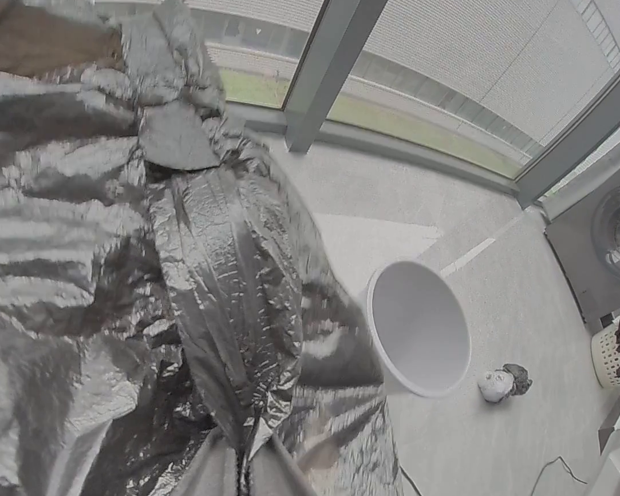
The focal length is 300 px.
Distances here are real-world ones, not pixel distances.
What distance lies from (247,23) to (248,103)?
0.899 ft

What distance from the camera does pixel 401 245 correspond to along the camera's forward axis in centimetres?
93.0

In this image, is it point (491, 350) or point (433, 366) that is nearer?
point (433, 366)

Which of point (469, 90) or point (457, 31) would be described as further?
point (469, 90)

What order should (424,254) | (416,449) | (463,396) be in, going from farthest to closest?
1. (424,254)
2. (463,396)
3. (416,449)

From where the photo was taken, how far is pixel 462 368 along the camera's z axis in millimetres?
452

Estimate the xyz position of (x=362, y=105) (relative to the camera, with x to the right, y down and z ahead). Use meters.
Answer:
(0.202, -0.504, 1.030)

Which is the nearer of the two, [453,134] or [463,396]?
[463,396]

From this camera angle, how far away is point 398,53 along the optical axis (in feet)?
2.81

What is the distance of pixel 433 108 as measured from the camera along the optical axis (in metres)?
1.10

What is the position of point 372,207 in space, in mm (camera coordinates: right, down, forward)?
(201, -129, 963)

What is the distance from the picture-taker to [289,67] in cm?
84.4

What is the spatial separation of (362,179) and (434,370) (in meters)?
0.69

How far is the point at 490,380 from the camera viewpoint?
73.5cm

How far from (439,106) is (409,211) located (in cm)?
45.5

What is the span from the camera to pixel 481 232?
1.22 m

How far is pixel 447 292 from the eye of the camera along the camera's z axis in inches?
20.76

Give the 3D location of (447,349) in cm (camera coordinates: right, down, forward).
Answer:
(24.8, 17.3, 50.1)

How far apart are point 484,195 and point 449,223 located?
50.0 cm

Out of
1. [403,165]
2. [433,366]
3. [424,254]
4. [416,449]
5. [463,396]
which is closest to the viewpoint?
[433,366]

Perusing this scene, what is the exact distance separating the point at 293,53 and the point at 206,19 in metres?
0.27

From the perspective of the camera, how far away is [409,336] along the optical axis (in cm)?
58.3

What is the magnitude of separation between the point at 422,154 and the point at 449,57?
0.42 m
